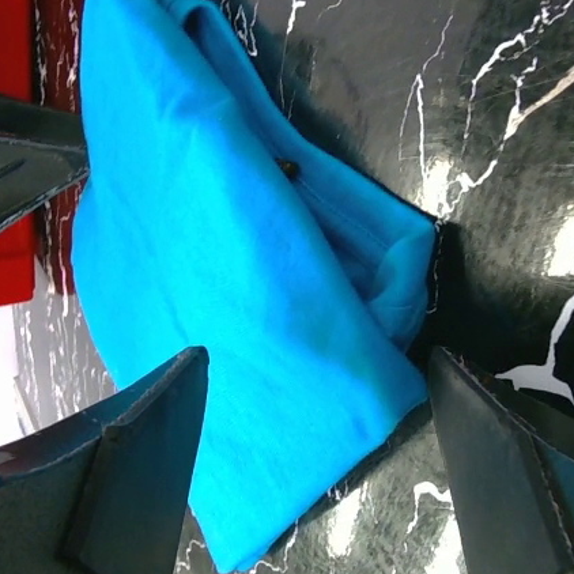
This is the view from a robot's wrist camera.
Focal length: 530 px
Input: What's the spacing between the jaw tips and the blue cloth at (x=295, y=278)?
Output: Approximately 0.025 meters.
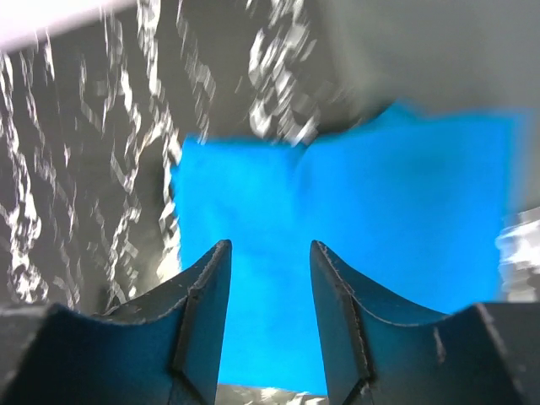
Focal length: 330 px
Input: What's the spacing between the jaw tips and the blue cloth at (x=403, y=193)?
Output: Approximately 0.111 meters.
